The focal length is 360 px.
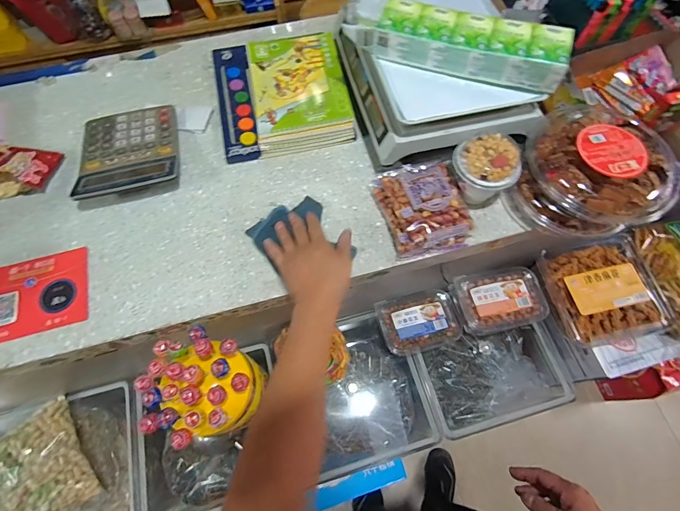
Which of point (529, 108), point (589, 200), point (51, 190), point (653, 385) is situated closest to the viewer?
point (589, 200)

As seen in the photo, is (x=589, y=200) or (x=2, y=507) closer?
(x=589, y=200)

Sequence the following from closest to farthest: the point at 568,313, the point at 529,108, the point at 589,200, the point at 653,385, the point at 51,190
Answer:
1. the point at 589,200
2. the point at 529,108
3. the point at 51,190
4. the point at 568,313
5. the point at 653,385

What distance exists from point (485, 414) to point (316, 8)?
1.432 meters

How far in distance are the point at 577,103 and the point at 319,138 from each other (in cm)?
42.2

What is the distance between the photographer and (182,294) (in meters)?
0.533

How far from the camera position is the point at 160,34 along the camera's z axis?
1.271m

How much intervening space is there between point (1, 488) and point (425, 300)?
888 millimetres

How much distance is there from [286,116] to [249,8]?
3.204ft

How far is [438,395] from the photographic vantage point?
812 millimetres

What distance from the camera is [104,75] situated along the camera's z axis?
72.9 centimetres

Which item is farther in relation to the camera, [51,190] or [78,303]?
[51,190]

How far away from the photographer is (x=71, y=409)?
2.577 ft

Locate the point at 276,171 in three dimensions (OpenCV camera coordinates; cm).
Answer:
(-10.8, -14.3, 61.9)

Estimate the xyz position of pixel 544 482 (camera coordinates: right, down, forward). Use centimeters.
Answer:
(27.0, 29.9, 47.6)

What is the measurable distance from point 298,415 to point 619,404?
1.562m

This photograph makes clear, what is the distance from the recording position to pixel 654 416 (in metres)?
1.373

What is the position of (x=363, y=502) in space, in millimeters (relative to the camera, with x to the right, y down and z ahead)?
(80, 838, 1225)

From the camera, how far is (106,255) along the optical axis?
1.838 ft

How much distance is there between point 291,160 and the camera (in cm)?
62.9

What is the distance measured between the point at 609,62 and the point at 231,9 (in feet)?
3.972

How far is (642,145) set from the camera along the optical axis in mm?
500

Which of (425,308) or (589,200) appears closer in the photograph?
(589,200)
